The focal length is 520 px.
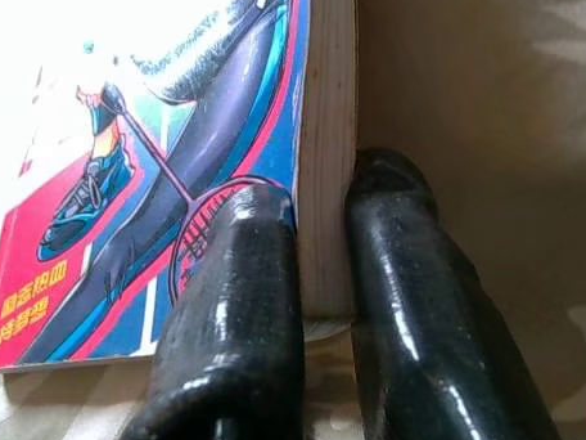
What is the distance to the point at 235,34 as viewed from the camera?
121mm

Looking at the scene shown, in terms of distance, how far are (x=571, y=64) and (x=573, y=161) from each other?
20 millimetres

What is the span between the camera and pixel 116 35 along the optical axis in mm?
173

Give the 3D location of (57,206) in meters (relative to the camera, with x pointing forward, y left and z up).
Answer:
(0.166, 0.075, 0.004)

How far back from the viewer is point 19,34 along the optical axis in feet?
0.883

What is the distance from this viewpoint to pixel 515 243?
0.099 m

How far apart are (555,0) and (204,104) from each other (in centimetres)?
8.2

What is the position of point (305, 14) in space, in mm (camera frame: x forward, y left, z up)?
(100, -2, 41)

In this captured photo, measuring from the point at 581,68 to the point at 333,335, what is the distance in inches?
2.81

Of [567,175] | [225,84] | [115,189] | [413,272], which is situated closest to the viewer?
[413,272]

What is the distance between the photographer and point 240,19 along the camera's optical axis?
4.74 inches

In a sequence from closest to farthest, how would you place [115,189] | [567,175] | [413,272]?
[413,272] → [567,175] → [115,189]

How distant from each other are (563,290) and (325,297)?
0.054 m

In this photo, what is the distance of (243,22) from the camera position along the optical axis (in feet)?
0.391

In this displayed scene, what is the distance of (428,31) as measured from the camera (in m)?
0.110

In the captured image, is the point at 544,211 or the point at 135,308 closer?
the point at 544,211

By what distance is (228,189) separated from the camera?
4.30 inches

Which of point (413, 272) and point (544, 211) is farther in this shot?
point (544, 211)

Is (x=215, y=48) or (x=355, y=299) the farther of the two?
(x=215, y=48)

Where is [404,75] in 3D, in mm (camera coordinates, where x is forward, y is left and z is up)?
(109, -24, 31)

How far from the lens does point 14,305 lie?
6.44 inches

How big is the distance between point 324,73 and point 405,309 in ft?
0.165

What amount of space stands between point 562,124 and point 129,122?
11.4cm
